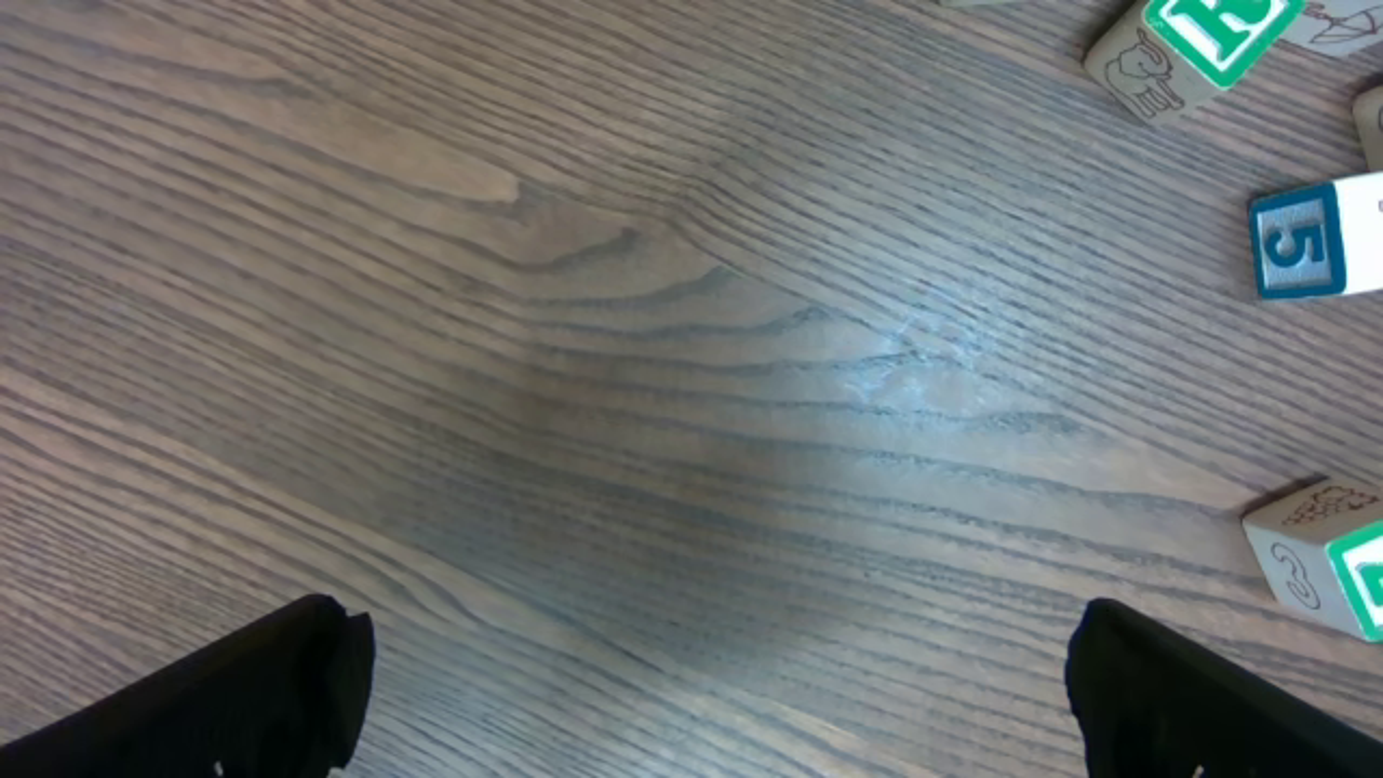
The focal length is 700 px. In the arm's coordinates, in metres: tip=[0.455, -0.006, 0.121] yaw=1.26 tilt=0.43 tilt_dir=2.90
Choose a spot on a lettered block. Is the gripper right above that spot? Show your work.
Lettered block: pixel (1319, 530)
Spot straight below the gripper: (705, 487)
Error right in the picture ≈ 0.170 m
Error up in the picture ≈ -0.006 m
Picture right, in the arm's axes = (cos(yaw), sin(yaw)) = (cos(1.26), sin(1.26)) = (0.306, 0.952)
Picture up, in the arm's axes = (-sin(yaw), cos(yaw)) = (-0.952, 0.306)
Move = error right × picture right + error up × picture up = 0.170 × (0.306, 0.952) + (-0.006) × (-0.952, 0.306) = (0.058, 0.160) m
New position = tip + move = (0.455, -0.006) + (0.058, 0.160) = (0.513, 0.154) m
Distance to move = √(0.058² + 0.160²) = 0.170 m
Lined up (within 0.02 m)? 0.170 ≥ 0.02, so no
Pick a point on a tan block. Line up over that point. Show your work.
Tan block: pixel (1155, 83)
Spot straight below the gripper: (705, 487)
Error right in the picture ≈ 0.124 m
Error up in the picture ≈ 0.117 m
Picture right, in the arm's axes = (cos(yaw), sin(yaw)) = (cos(1.26), sin(1.26)) = (0.306, 0.952)
Picture up, in the arm's axes = (-sin(yaw), cos(yaw)) = (-0.952, 0.306)
Move = error right × picture right + error up × picture up = 0.124 × (0.306, 0.952) + 0.117 × (-0.952, 0.306) = (-0.073, 0.154) m
New position = tip + move = (0.455, -0.006) + (-0.073, 0.154) = (0.382, 0.148) m
Distance to move = √((-0.073)² + 0.154²) = 0.170 m
Lined up before moving (within 0.02 m)? 0.170 ≥ 0.02, so no
